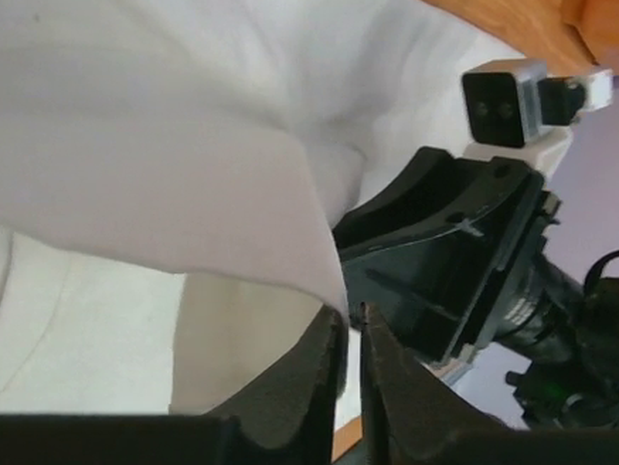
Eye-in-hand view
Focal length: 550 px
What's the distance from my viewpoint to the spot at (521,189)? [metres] Depth: 0.25 m.
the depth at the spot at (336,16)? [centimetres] It's about 27 cm away.
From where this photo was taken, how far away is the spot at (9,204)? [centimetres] I'd estimate 18 cm.
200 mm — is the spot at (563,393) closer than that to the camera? no
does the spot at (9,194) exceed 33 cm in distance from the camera no
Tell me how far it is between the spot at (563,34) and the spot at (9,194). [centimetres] Straight line: 59 cm.
